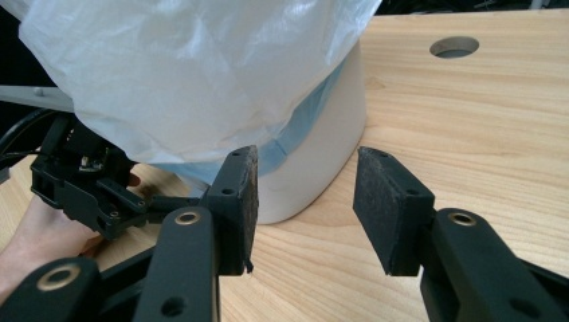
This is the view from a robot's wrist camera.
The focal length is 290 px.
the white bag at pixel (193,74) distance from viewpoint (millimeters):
123
